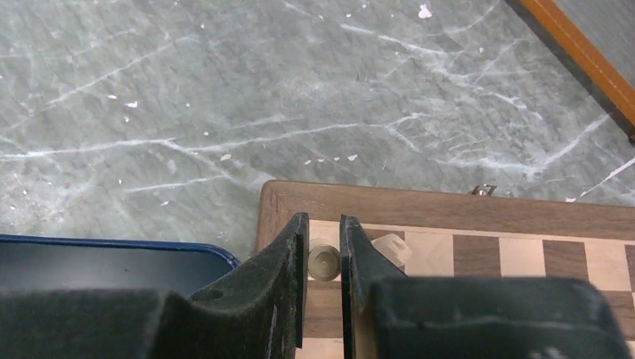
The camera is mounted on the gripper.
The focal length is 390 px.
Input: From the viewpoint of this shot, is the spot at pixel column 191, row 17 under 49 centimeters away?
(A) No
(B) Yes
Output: (B)
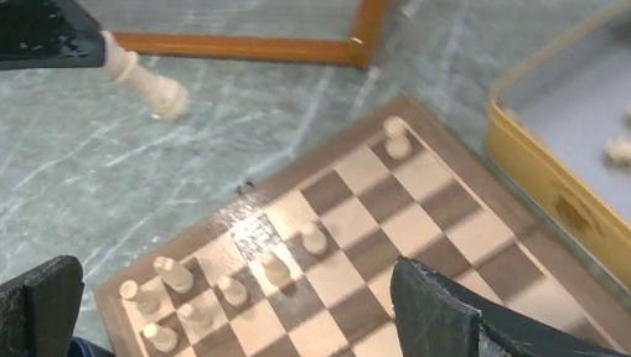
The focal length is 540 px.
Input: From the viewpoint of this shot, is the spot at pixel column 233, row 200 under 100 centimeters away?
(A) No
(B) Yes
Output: (B)
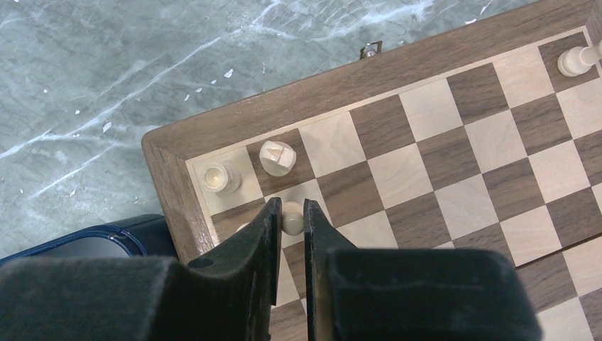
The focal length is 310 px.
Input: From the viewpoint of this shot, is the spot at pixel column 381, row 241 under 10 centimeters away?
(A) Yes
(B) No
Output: (B)
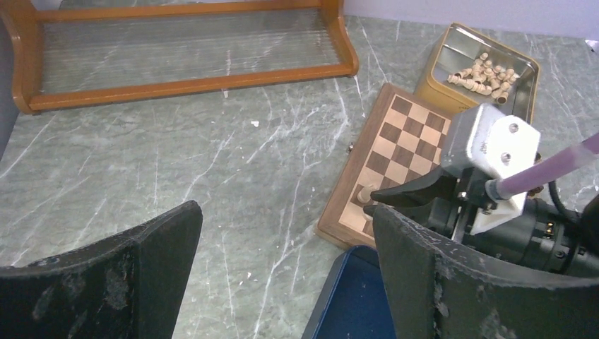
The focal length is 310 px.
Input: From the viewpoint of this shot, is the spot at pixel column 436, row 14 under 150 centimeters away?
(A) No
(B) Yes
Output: (B)
